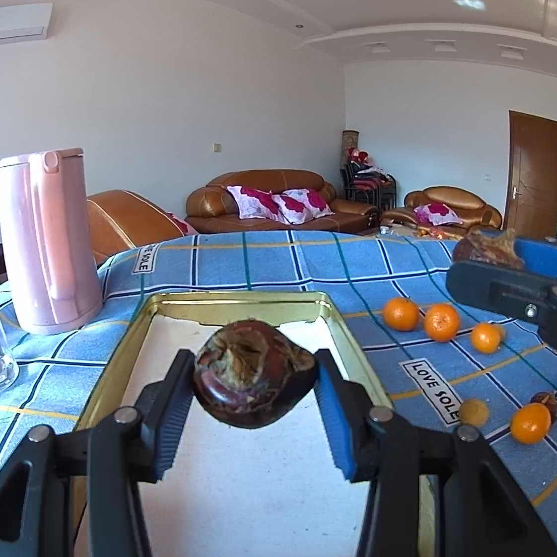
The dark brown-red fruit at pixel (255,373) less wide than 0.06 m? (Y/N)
Y
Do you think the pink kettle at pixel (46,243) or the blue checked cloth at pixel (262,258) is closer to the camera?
The pink kettle, it seems.
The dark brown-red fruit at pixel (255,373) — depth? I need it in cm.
9.6 cm from the camera.
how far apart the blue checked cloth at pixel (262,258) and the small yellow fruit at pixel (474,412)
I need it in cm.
35.7 cm or so.
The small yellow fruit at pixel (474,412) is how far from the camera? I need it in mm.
Its depth is about 180 mm.
